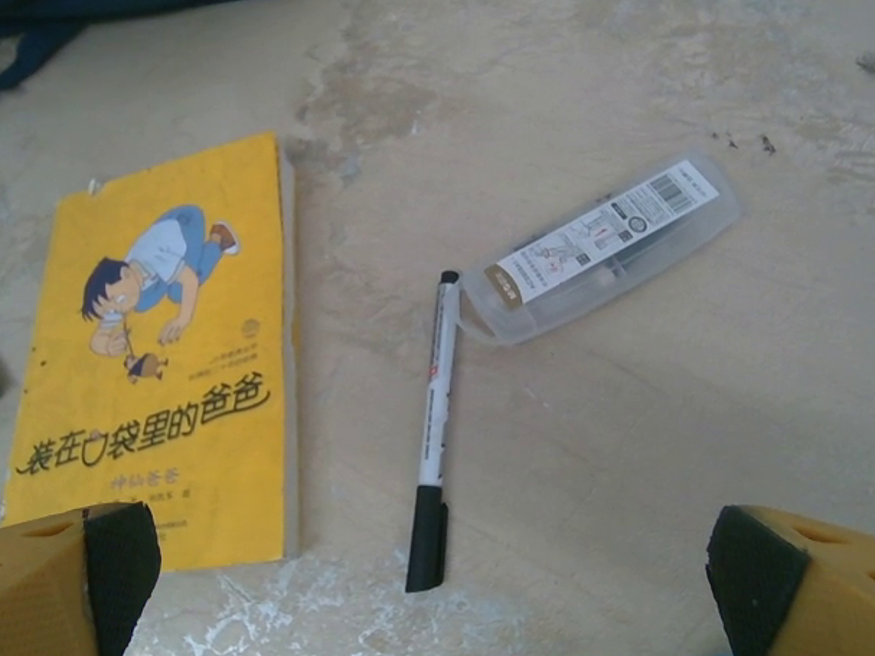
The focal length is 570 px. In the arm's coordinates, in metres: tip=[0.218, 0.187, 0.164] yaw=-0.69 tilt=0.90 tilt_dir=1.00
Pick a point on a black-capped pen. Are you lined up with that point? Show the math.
Black-capped pen: pixel (433, 431)
Going straight down, the gripper lands at: (488, 560)
Offset right in the image ≈ -0.021 m
Offset up in the image ≈ 0.052 m
Image right, in the arm's axes = (cos(yaw), sin(yaw)) = (cos(-0.69), sin(-0.69)) = (0.771, -0.637)
Image up, in the arm's axes = (-sin(yaw), cos(yaw)) = (0.637, 0.771)
Move = offset right × image right + offset up × image up = -0.021 × (0.771, -0.637) + 0.052 × (0.637, 0.771) = (0.017, 0.053) m
Target = tip + move = (0.218, 0.187) + (0.017, 0.053) = (0.235, 0.240) m
Distance to move = √(0.017² + 0.053²) = 0.056 m
Lined up (within 0.02 m)? 0.056 ≥ 0.02, so no
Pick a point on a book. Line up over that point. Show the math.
Book: pixel (162, 361)
Going straight down, the gripper lands at: (488, 560)
Offset right in the image ≈ -0.152 m
Offset up in the image ≈ 0.090 m
Image right, in the arm's axes = (cos(yaw), sin(yaw)) = (cos(-0.69), sin(-0.69)) = (0.771, -0.637)
Image up, in the arm's axes = (-sin(yaw), cos(yaw)) = (0.637, 0.771)
Move = offset right × image right + offset up × image up = -0.152 × (0.771, -0.637) + 0.090 × (0.637, 0.771) = (-0.060, 0.166) m
Target = tip + move = (0.218, 0.187) + (-0.060, 0.166) = (0.158, 0.353) m
Distance to move = √((-0.060)² + 0.166²) = 0.177 m
Already lined up (within 0.02 m)? 0.177 ≥ 0.02, so no
